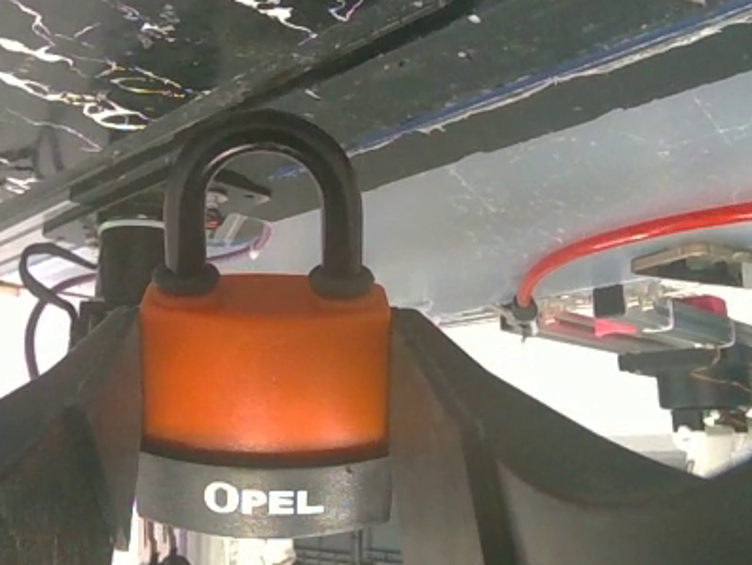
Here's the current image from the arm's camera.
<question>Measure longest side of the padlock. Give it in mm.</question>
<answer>71</answer>
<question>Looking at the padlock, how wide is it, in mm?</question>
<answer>41</answer>
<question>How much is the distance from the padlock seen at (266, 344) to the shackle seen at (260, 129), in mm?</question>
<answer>34</answer>
